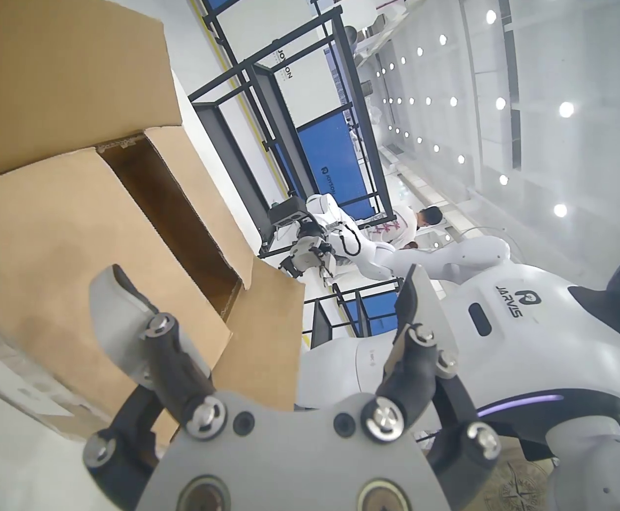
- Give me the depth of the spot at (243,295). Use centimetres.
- 34.7 cm
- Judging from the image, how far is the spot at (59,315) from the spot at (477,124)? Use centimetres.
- 602.6 cm
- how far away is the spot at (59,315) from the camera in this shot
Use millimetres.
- 131 mm
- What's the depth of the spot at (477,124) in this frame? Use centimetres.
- 446.8 cm
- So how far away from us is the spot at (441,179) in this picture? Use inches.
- 213.0 in
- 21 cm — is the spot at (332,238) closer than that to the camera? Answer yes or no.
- no
